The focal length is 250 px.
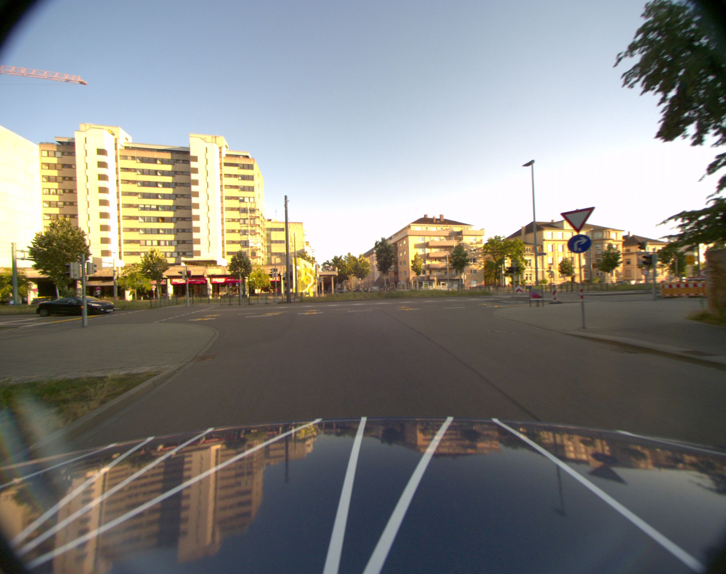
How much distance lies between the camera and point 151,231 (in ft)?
205

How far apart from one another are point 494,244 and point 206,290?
229ft

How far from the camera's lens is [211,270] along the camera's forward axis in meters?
50.5

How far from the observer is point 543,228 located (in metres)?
70.4

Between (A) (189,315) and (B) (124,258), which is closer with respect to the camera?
(A) (189,315)

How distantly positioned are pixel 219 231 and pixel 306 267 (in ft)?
83.0

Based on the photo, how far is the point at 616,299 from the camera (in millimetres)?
19921

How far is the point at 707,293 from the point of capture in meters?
7.83

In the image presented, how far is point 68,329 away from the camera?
39.8 ft

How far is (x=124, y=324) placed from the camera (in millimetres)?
13559

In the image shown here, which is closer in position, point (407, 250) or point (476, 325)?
point (476, 325)

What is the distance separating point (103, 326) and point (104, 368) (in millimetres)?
10459

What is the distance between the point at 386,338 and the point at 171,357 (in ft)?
19.3

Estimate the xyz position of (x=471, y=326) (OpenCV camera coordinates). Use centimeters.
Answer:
(419, 142, 998)

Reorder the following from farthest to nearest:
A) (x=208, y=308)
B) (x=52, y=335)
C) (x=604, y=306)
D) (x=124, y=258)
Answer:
(x=124, y=258), (x=208, y=308), (x=604, y=306), (x=52, y=335)

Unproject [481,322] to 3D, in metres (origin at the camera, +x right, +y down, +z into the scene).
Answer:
(4.89, 1.37, 10.62)

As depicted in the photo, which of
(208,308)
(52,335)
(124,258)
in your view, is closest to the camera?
(52,335)

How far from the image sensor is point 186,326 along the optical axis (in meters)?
12.0

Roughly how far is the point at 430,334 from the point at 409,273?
55442 millimetres

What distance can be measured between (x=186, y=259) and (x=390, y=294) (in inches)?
2000

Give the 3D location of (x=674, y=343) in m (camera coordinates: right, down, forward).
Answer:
(7.43, 1.28, 6.12)

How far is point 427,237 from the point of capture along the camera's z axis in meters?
63.6

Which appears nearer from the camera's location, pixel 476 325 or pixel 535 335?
pixel 535 335
